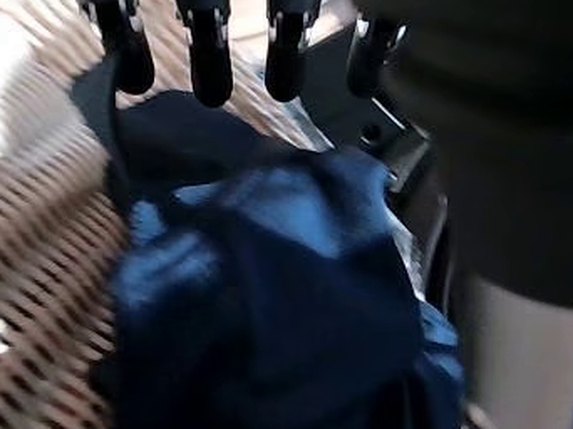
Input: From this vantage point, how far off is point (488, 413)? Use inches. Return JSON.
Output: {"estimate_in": 3.2}
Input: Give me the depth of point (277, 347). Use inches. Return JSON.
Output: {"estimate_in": 6.0}
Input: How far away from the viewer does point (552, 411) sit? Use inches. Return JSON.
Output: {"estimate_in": 3.0}
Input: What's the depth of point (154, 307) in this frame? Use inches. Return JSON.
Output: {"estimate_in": 6.1}
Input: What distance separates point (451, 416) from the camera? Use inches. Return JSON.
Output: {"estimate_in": 6.3}
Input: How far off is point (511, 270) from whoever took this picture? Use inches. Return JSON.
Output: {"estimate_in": 2.7}
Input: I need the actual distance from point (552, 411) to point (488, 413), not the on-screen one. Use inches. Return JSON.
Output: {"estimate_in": 0.4}
